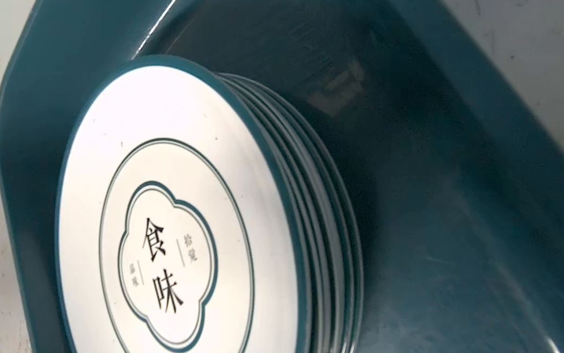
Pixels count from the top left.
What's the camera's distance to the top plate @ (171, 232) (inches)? 6.8in.
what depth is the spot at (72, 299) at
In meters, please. 0.205m.
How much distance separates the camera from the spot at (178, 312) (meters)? 0.170m.
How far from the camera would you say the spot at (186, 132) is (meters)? 0.161m.
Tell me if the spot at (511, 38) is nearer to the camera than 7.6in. Yes.
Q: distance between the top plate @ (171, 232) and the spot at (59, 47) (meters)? 0.144m.
